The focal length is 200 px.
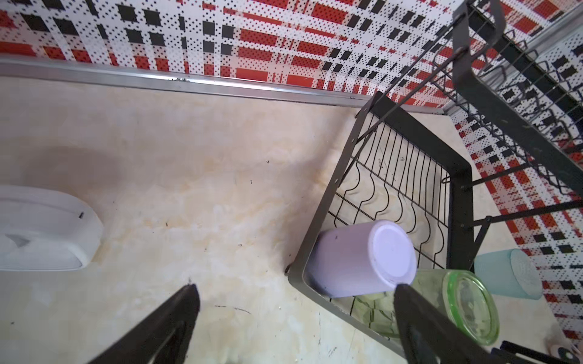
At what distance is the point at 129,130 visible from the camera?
29.9 centimetres

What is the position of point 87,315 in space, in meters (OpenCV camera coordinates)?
(-0.221, 0.134, 0.217)

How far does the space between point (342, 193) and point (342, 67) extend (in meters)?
0.293

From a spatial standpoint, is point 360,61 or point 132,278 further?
point 360,61

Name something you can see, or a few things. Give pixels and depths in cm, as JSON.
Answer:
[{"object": "rack", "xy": [460, 205], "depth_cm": 44.1}]

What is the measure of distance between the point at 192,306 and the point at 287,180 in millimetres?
280

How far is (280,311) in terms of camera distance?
28.4 centimetres

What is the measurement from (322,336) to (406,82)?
0.610 m

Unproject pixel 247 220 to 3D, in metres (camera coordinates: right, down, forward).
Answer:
(-0.074, 0.059, 0.313)

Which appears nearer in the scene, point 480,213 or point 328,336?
point 328,336

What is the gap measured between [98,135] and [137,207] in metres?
0.113

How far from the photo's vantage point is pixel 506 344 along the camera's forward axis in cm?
30.0

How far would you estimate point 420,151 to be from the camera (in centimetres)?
53.7

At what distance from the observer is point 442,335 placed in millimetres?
66

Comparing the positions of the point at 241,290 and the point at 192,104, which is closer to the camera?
the point at 241,290

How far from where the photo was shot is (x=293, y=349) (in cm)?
27.3

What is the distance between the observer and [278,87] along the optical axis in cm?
45.9

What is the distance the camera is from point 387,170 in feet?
1.524
